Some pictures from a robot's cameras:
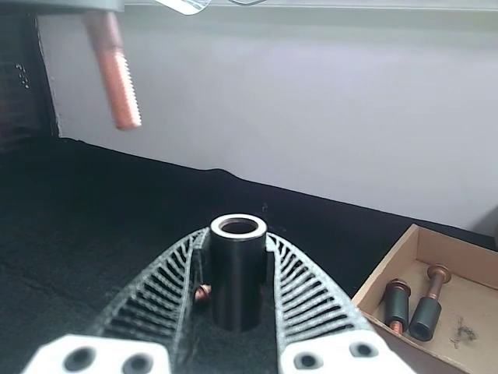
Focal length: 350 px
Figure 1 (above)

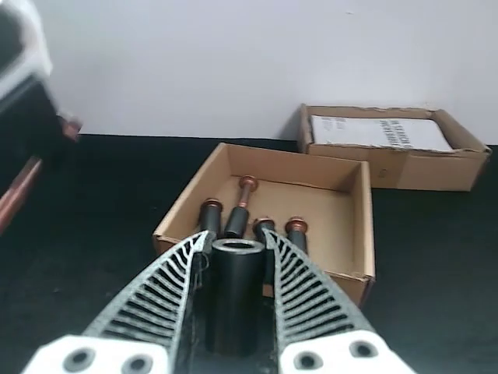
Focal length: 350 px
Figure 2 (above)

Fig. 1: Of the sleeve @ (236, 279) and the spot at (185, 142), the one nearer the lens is the sleeve @ (236, 279).
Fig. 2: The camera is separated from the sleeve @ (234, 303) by 0.116 m.
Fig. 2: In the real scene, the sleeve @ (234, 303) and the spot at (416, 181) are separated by 0.321 m, point to point.
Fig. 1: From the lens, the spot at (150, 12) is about 0.574 m away.
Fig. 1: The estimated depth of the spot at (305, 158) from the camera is 0.533 m.
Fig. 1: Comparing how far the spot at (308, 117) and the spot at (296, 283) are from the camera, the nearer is the spot at (296, 283).
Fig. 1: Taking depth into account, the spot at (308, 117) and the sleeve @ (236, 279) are 0.421 m apart.
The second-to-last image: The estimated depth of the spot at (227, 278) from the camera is 0.119 m.
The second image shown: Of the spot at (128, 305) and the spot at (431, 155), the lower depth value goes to the spot at (128, 305).
